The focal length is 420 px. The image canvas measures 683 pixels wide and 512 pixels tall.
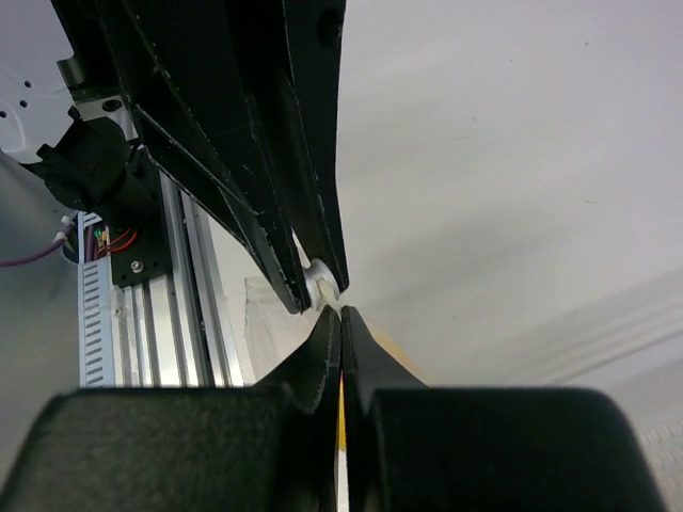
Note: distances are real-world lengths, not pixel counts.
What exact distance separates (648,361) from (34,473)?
0.43 metres

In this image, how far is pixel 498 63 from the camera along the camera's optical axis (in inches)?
20.70

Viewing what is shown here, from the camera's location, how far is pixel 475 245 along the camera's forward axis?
42.4 cm

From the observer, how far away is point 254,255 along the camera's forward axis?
0.13 metres

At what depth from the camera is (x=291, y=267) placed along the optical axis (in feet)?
0.41

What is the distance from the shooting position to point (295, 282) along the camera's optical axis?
12.8 centimetres

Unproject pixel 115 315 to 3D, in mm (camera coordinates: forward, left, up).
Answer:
(462, 256, -61)

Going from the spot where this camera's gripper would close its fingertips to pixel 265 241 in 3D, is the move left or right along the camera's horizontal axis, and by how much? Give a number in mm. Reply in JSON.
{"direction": "left", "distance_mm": 21}

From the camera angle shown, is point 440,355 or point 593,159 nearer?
point 440,355

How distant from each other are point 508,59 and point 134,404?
603mm

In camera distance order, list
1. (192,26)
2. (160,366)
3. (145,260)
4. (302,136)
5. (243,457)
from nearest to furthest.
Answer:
(243,457)
(192,26)
(302,136)
(160,366)
(145,260)

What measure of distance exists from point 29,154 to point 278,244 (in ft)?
1.22

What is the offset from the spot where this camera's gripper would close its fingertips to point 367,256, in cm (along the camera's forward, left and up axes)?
(29.2, -2.5, 2.4)

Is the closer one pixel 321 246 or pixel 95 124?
pixel 321 246

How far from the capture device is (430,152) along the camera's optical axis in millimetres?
485

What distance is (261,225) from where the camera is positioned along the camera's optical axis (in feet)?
0.38

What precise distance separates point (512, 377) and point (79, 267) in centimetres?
49.8

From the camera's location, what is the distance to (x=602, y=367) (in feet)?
1.17

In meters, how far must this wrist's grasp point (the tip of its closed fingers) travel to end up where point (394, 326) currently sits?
0.26

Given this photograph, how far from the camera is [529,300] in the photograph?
39.1 centimetres

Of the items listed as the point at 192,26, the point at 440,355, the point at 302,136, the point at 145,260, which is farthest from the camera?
the point at 145,260

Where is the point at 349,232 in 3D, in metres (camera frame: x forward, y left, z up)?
(0.458, -0.004, 0.031)

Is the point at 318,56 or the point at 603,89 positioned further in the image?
the point at 603,89

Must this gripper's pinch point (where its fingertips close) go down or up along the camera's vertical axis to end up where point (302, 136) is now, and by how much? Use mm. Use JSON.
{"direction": "up", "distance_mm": 53}

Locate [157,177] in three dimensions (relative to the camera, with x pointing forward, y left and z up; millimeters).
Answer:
(529, 240, 106)

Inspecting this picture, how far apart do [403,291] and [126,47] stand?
345 millimetres

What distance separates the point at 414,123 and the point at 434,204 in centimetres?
11.9
